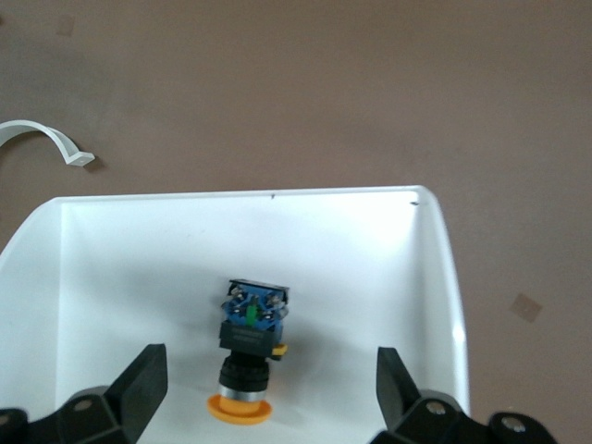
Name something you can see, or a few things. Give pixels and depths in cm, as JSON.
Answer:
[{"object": "button", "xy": [248, 350], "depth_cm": 20.5}]

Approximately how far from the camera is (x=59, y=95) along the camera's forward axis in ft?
1.612

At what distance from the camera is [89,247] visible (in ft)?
0.834

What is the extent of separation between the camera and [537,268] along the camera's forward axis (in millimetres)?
414

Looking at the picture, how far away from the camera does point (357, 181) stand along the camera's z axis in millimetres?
441

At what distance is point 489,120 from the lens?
0.426 meters

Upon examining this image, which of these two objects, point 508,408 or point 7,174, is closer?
point 508,408

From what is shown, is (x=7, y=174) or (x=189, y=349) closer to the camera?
(x=189, y=349)

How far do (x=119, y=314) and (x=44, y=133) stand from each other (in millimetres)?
381

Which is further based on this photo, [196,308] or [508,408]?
[508,408]

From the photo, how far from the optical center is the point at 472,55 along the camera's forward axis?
43.2 centimetres

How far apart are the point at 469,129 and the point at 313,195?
0.292m

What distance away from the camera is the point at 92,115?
19.08 inches

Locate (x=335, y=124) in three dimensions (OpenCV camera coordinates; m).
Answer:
(0.046, -0.124, 0.447)

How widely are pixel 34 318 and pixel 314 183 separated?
1.011ft

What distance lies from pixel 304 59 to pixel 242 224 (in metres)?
0.304

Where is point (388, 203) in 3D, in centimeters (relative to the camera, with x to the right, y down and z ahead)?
(5.7, -1.3, 22.7)

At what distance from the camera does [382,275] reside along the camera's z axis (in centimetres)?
22.8
